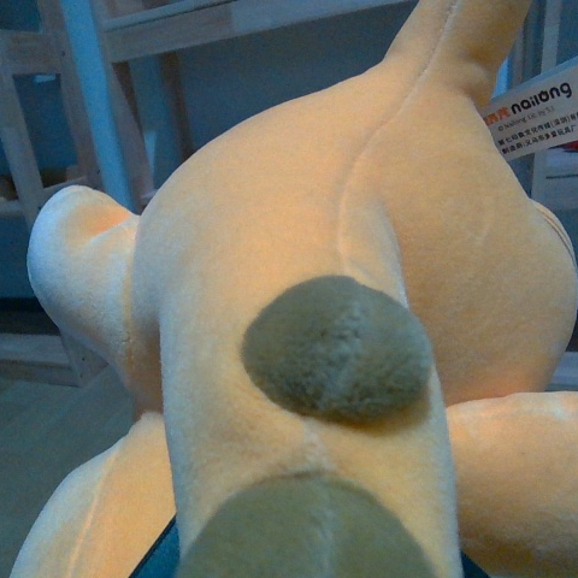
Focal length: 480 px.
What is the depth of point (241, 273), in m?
0.073
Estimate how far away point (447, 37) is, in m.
0.123
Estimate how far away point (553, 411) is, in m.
0.102
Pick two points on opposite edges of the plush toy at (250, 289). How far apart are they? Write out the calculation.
Real size ≈ 14.7 cm
Opposite edges: (35, 289), (576, 289)
Apparent size = 576 − 35 = 541 px
